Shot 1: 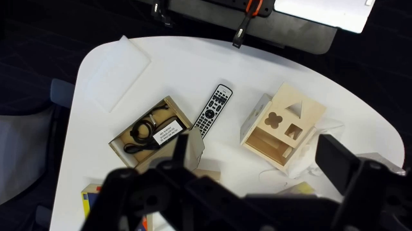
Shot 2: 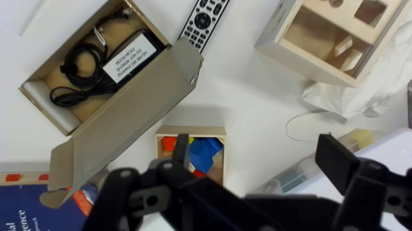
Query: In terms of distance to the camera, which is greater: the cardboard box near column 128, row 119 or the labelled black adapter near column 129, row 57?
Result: The labelled black adapter
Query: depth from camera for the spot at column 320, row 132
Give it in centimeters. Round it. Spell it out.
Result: Forty-nine centimetres
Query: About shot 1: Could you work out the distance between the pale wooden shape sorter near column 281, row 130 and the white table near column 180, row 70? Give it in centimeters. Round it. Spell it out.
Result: Thirty-six centimetres
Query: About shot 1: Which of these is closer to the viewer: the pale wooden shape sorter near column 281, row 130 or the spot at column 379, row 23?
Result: The pale wooden shape sorter near column 281, row 130
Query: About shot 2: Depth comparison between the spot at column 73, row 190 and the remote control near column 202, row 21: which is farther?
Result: The remote control near column 202, row 21
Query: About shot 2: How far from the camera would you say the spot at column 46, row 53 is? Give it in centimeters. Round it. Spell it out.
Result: Forty-six centimetres
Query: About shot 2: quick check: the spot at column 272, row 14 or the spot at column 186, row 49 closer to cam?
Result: The spot at column 186, row 49
